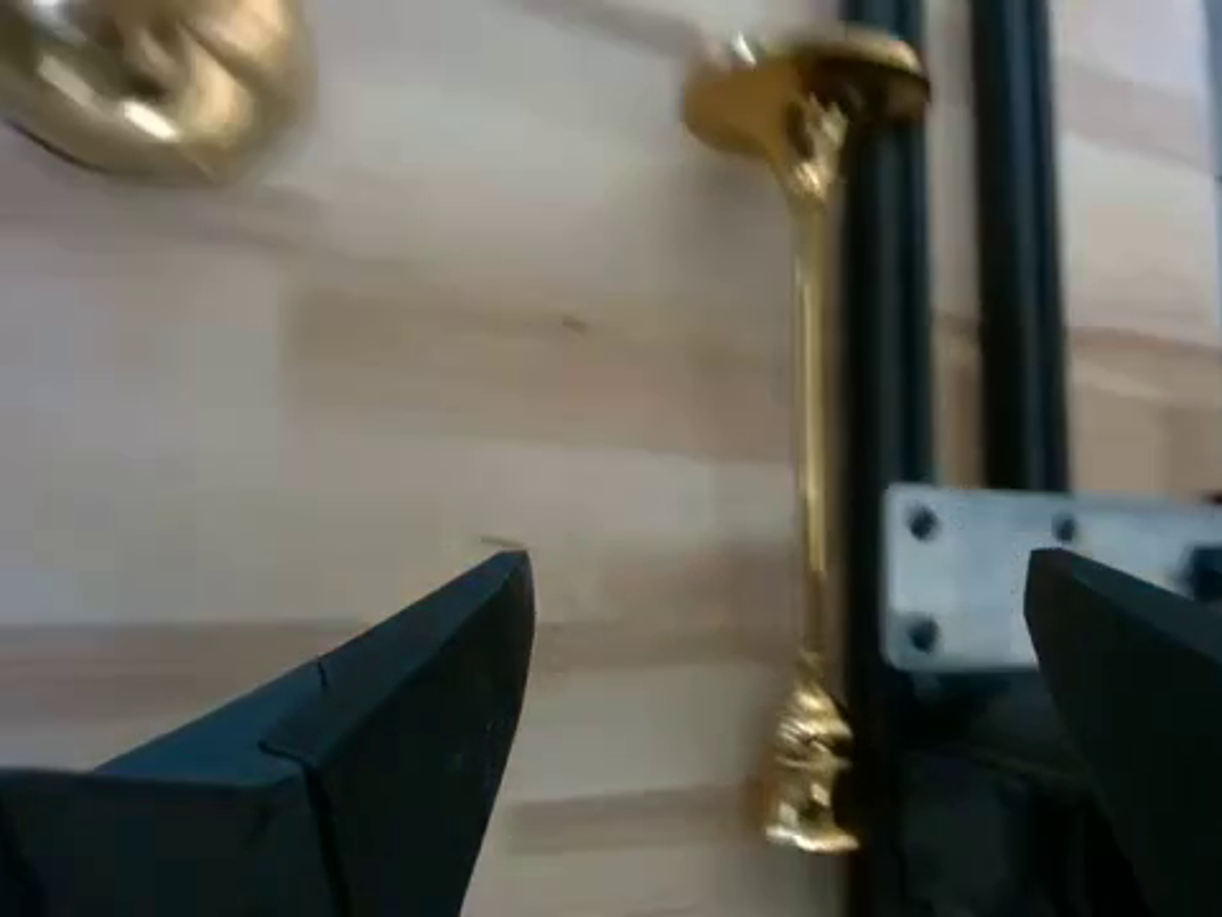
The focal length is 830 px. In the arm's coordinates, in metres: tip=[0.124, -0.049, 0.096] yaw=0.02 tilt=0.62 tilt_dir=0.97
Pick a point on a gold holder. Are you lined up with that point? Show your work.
Gold holder: pixel (151, 87)
Going straight down, the gripper lands at: (595, 578)
Offset right in the picture ≈ -0.104 m
Offset up in the picture ≈ 0.106 m
Picture right, in the arm's axes = (cos(yaw), sin(yaw)) = (cos(0.02), sin(0.02)) = (1.000, 0.020)
Picture up, in the arm's axes = (-sin(yaw), cos(yaw)) = (-0.020, 1.000)
Move = offset right * picture right + offset up * picture up = -0.104 * (1.000, 0.020) + 0.106 * (-0.020, 1.000) = (-0.106, 0.104) m
Target = tip + move = (0.124, -0.049) + (-0.106, 0.104) = (0.018, 0.055) m
Length of the move = sqrt((-0.106)^2 + 0.104^2) = 0.148 m
Lined up (within 0.02 m)? 0.148 >= 0.02, so no
